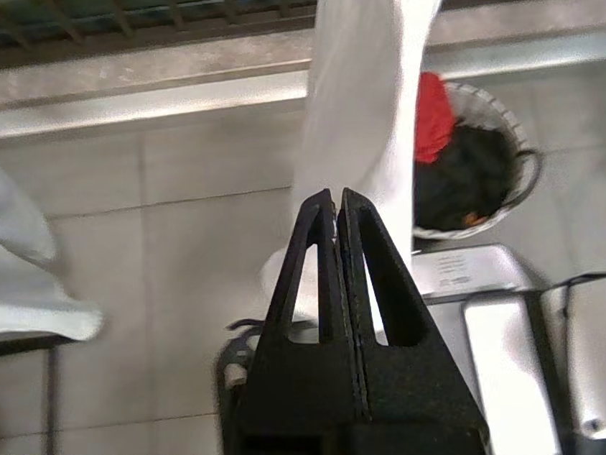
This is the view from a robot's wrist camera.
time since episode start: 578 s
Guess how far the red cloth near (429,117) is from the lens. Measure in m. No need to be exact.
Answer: 0.99 m
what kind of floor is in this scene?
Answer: grey tiled floor
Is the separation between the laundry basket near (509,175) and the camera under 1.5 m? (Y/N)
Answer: Y
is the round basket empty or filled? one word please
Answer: filled
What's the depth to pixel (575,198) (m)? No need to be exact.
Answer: 1.28 m
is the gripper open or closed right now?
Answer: the gripper looks closed, with its two fingertips together.
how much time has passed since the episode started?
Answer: 578 s
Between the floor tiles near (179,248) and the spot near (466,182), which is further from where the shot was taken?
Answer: The floor tiles
